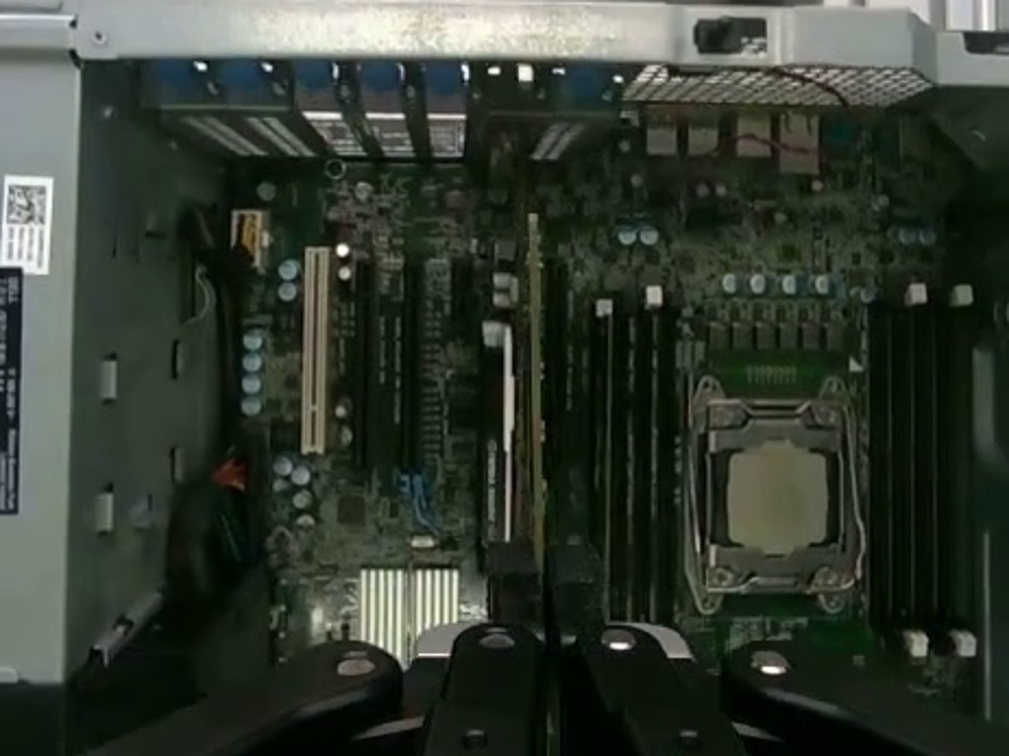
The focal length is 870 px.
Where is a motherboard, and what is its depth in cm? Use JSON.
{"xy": [598, 349], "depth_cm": 37.4}
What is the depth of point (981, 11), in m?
0.408
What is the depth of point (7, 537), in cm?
22.3
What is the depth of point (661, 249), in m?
0.379
